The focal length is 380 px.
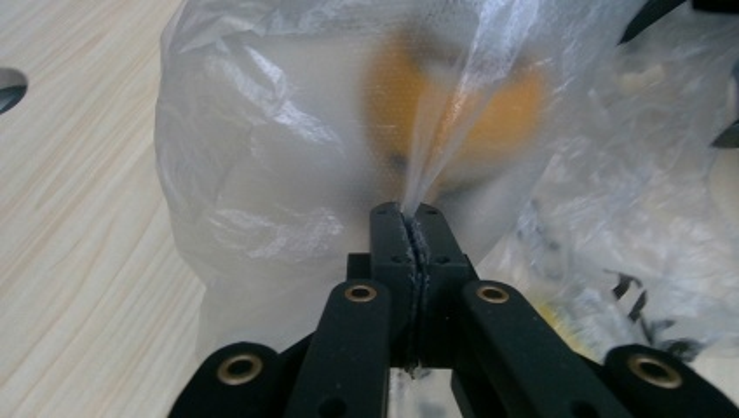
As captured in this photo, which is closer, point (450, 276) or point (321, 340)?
point (321, 340)

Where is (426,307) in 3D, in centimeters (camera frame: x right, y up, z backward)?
(1.2, -2.1, -8.2)

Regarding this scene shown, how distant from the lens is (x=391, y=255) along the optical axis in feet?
0.283

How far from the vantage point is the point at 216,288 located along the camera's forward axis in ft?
0.684

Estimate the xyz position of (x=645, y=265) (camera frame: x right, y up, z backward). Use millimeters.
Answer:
(166, -34, -225)

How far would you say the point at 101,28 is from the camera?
303 mm

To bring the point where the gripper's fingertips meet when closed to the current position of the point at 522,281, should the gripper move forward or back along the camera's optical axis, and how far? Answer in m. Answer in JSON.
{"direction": "forward", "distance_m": 0.105}

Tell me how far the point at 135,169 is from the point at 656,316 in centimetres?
32.7

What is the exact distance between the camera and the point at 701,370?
203mm

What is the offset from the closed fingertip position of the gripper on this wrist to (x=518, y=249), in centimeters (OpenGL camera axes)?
(8.0, -1.7, -11.4)

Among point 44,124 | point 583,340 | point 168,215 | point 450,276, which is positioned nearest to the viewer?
point 450,276

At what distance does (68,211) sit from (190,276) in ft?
0.299

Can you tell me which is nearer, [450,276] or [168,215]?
[450,276]

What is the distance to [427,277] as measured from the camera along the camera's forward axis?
0.268 ft

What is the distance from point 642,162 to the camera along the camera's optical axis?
253 millimetres

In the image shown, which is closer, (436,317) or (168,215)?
(436,317)

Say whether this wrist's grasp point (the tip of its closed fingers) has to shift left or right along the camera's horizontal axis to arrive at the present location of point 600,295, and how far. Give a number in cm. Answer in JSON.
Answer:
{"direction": "right", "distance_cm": 12.4}

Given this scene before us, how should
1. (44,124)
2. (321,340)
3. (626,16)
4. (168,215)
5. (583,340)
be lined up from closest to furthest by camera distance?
(321,340) < (626,16) < (583,340) < (168,215) < (44,124)

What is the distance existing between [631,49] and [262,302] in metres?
0.294

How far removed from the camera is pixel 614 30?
0.182 metres

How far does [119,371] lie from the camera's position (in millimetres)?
192

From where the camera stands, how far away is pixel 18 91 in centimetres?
28.0

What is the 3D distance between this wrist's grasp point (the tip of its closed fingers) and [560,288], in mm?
150

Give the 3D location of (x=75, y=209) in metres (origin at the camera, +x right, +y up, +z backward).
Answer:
(-0.180, 0.000, -0.230)

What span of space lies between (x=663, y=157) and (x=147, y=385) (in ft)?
1.123

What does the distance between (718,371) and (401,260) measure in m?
0.230

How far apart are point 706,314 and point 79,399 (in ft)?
1.106
